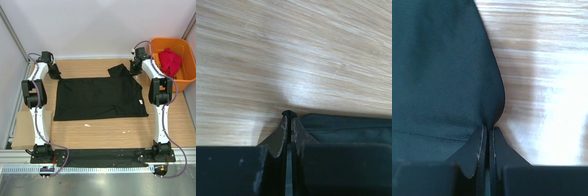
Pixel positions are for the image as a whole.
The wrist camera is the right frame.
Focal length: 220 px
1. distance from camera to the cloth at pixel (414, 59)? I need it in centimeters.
15.4 centimeters
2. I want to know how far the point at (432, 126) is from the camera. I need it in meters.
0.168 meters
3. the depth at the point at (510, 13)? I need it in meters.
0.136 meters
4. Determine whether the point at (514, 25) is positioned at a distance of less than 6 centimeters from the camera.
no
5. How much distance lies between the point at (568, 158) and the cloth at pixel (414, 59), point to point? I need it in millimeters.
134 millimeters
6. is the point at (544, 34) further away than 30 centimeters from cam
no
